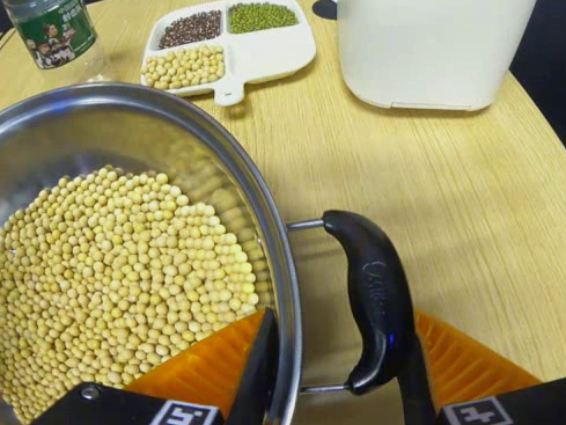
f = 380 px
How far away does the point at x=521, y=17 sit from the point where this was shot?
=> 16.4 centimetres.
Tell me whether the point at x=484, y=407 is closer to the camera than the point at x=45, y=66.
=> Yes.
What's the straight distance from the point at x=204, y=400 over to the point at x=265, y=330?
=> 3.9 centimetres.
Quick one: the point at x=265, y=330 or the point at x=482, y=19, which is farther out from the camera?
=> The point at x=482, y=19.
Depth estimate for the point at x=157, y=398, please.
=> 7.6 centimetres.
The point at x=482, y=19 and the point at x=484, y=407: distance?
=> 21.4 centimetres.
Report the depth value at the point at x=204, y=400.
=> 8.6 centimetres.
